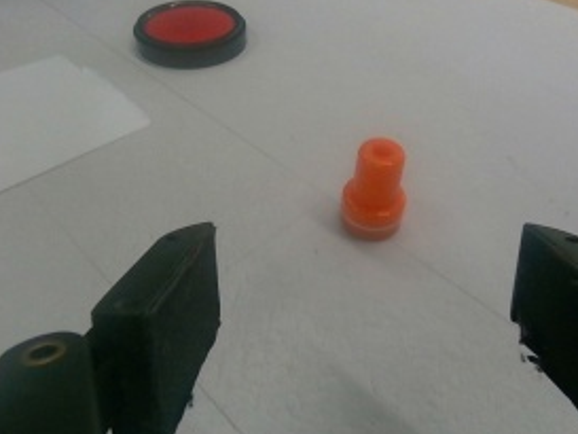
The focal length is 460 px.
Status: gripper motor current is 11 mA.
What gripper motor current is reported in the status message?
The reported gripper motor current is 11 mA.
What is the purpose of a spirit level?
A spirit level is used to check whether a surface is horizontal or vertical.
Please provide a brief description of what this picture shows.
The picture shows a light-coloured surface with a small orange knob-like object, a round red and black object and a white sheet, viewed between the dark jaws of a gripper.
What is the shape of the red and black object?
It is a flat, round disc.
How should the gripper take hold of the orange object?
Grasp it gently by its sides.
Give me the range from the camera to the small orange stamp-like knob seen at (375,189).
6.8 inches
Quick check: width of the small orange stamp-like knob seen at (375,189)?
0.9 inches
